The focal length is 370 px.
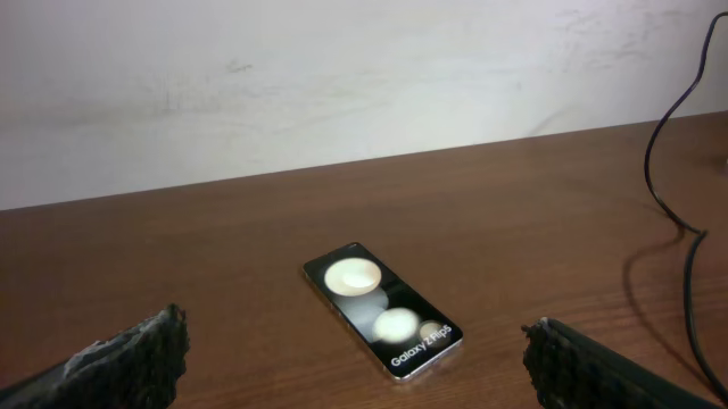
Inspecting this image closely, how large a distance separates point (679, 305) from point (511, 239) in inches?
6.04

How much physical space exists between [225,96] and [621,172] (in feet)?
1.937

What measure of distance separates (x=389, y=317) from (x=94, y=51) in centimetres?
51.0

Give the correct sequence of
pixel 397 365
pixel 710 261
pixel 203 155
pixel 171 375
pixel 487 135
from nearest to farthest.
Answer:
1. pixel 171 375
2. pixel 397 365
3. pixel 710 261
4. pixel 203 155
5. pixel 487 135

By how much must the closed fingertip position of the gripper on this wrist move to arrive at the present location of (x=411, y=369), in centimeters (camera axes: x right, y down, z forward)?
(3.6, 8.9, 18.0)

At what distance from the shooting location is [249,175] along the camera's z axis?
605 millimetres

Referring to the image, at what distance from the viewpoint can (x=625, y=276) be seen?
0.349 metres

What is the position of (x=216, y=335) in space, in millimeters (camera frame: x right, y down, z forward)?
(-129, 113, 320)

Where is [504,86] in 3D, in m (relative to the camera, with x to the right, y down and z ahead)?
(0.236, -0.201, 0.622)

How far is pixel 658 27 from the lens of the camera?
0.626 meters

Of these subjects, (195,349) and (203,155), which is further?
(203,155)

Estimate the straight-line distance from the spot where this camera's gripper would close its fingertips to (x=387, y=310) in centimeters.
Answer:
24.0

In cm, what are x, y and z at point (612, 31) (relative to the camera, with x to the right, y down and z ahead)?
(41.7, -29.4, 61.5)

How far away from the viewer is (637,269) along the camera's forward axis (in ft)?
1.168

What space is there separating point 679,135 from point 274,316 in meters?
0.737

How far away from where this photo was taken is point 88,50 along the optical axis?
0.480m

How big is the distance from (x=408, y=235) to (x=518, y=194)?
17.7cm

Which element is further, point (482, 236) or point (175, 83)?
point (175, 83)

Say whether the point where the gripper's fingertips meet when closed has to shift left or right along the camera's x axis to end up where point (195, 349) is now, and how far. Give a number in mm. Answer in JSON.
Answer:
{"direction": "left", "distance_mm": 141}

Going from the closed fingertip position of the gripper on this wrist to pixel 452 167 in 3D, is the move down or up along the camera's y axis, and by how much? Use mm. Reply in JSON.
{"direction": "up", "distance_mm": 94}

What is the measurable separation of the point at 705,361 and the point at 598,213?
0.213m

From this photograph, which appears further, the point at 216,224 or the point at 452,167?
the point at 452,167

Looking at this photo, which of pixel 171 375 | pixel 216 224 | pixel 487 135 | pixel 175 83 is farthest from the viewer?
pixel 487 135

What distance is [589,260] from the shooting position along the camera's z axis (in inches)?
14.65

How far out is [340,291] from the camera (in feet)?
1.153

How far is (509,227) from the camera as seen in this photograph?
1.423 feet

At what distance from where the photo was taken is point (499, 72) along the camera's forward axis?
0.609 meters
